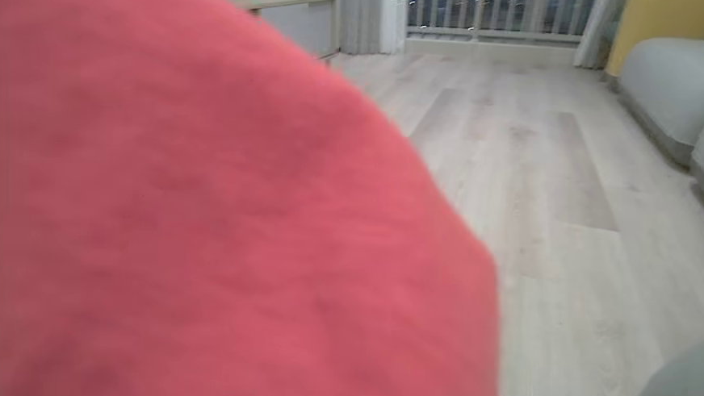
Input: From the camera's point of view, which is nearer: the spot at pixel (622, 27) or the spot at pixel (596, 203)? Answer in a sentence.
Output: In the comparison between the spot at pixel (622, 27) and the spot at pixel (596, 203), the closer to the camera is the spot at pixel (596, 203).
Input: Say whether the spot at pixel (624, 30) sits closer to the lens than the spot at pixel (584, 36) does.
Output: Yes
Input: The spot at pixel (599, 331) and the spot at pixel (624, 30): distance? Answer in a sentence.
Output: distance from the spot at pixel (599, 331) to the spot at pixel (624, 30) is roughly 2.49 metres
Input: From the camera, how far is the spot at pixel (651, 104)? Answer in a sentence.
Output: From where the picture was taken, the spot at pixel (651, 104) is about 1.85 metres away.
